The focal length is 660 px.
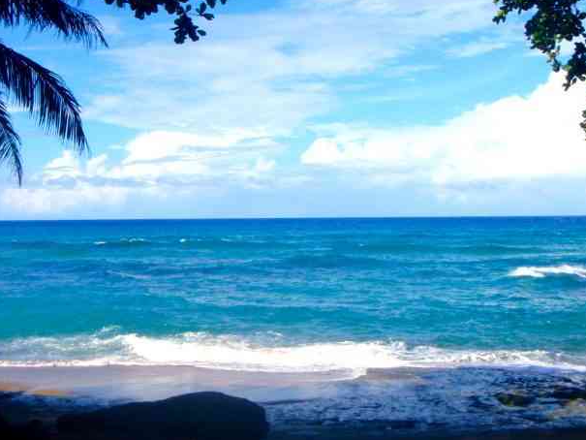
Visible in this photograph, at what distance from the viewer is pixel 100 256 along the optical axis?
46.4 meters

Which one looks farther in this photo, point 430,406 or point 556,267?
point 556,267

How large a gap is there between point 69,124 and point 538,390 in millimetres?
8832

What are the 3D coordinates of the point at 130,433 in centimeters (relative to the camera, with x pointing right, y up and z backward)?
(-201, -263, -831)

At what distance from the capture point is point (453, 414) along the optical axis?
994 centimetres

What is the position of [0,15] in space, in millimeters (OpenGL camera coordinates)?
(-3902, 2719, -8703)

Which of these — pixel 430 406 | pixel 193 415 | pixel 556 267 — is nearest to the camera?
pixel 193 415

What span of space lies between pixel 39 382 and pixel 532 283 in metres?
23.4

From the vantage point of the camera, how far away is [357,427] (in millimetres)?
9257

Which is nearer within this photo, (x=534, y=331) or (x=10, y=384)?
(x=10, y=384)

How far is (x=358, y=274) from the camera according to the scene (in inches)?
1379

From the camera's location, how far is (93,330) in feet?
65.3

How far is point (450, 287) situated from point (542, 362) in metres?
14.9

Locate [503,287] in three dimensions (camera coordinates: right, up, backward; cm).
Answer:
(914, -291, -2902)

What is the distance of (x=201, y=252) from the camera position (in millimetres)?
50019

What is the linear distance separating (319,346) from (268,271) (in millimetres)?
19681

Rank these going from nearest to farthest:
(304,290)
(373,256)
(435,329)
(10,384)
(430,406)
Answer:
(430,406) < (10,384) < (435,329) < (304,290) < (373,256)

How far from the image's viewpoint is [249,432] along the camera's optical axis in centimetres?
841

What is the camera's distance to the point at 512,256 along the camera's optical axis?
149 feet

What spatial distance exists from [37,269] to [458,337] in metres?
27.1

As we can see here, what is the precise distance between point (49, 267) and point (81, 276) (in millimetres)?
5953

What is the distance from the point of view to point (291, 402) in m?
11.0

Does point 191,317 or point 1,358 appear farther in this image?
point 191,317
